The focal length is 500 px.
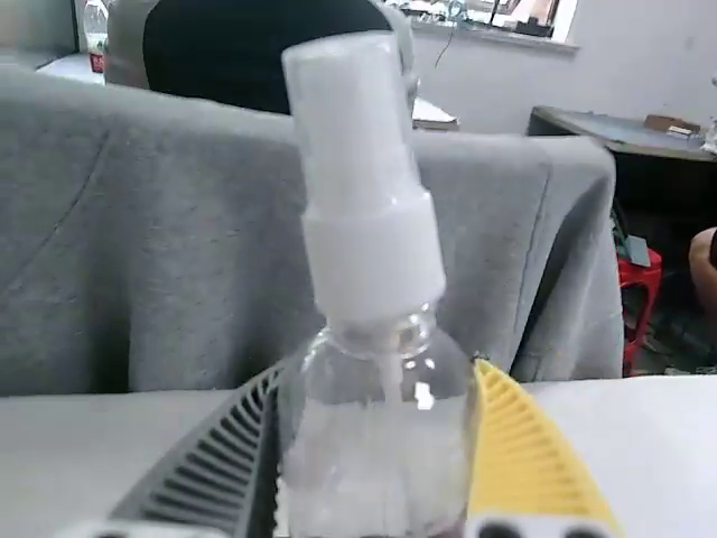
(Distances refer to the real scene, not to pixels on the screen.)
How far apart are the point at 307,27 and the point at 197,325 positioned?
36.2 centimetres

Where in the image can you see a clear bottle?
[374,450]

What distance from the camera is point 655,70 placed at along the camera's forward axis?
2.178 m

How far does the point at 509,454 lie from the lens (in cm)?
11.5

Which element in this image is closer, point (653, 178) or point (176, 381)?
point (176, 381)

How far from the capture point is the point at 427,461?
0.402ft

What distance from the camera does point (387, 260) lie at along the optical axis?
0.113m

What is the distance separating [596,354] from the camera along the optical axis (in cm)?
41.1

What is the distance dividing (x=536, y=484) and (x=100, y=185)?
0.860 ft

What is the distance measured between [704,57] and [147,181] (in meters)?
2.633

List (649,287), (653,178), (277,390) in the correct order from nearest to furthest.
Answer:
1. (277,390)
2. (649,287)
3. (653,178)

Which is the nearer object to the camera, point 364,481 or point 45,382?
point 364,481

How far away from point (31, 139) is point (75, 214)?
0.143ft

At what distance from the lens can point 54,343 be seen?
1.070 ft

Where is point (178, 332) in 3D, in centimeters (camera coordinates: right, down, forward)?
(-11.4, 3.9, 32.1)

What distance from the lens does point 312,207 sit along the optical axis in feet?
0.385

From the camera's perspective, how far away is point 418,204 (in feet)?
0.378

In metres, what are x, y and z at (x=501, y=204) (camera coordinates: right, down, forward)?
(0.089, -0.042, 0.316)
